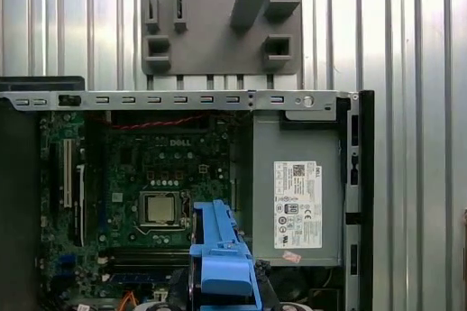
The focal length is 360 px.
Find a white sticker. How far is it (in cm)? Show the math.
Location: (297, 178)
Opposite edges: (297, 161), (297, 248)
Apparent size = 248 - 161 = 87 px
True size ~ 7.7 cm
Depth = focal length * true size / apparent size = 360 * 7.7 / 87 = 31.9 cm
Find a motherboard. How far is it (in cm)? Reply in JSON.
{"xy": [123, 178], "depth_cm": 45.5}
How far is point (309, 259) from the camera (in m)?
0.315
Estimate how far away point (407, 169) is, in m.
0.472
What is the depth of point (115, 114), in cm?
31.8
